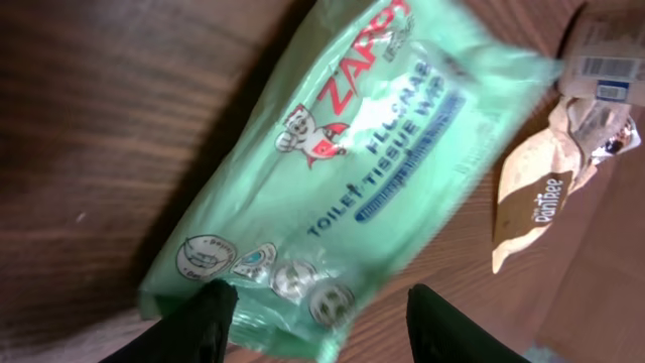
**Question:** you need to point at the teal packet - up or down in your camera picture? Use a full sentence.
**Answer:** To be aimed dead at the teal packet, I should move in my camera view up.

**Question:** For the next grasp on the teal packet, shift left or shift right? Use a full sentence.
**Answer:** To grasp the teal packet, the jaws have to slide left.

